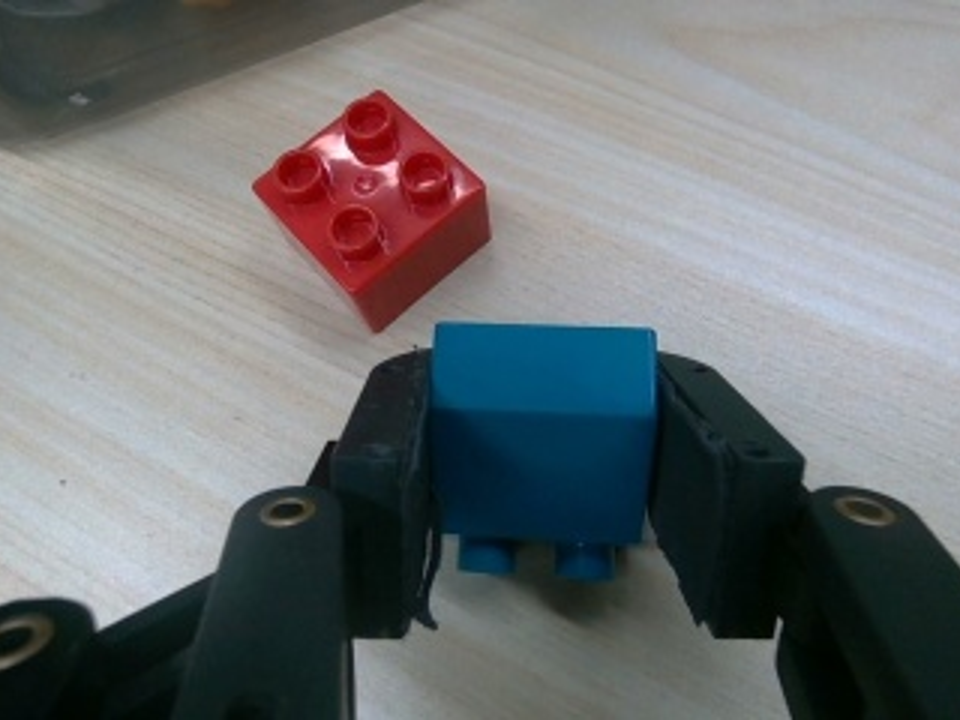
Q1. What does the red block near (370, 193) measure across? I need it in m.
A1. 0.030 m

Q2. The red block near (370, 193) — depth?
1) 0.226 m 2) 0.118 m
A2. 2

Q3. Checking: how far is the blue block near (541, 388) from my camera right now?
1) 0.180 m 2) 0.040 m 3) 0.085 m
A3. 3

